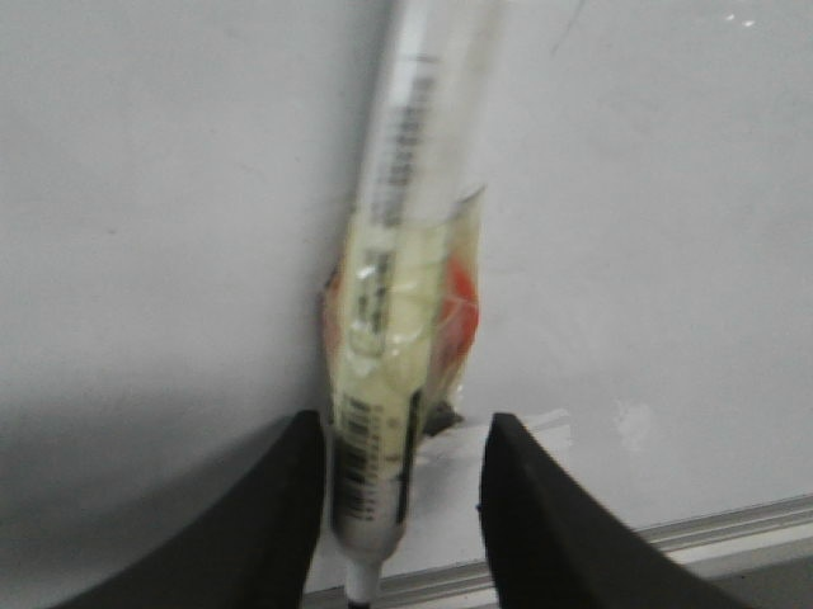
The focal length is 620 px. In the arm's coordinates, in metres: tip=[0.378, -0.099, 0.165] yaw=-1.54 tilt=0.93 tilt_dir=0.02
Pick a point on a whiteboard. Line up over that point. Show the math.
Whiteboard: pixel (182, 136)
Spot straight below the gripper: (405, 457)
Gap right in the image ~ -0.039 m
Gap up in the image ~ 0.036 m
Image right, in the arm's axes = (cos(yaw), sin(yaw)) = (cos(-1.54), sin(-1.54)) = (0.031, -1.000)
Image up, in the arm's axes = (-sin(yaw), cos(yaw)) = (1.000, 0.031)
Move = gap right * image right + gap up * image up = -0.039 * (0.031, -1.000) + 0.036 * (1.000, 0.031) = (0.035, 0.040) m
New position = tip + move = (0.378, -0.099) + (0.035, 0.040) = (0.413, -0.059) m
Length of the move = sqrt(0.035**2 + 0.040**2) = 0.053 m
Lined up before the move (within 0.02 m)? 0.053 >= 0.02, so no
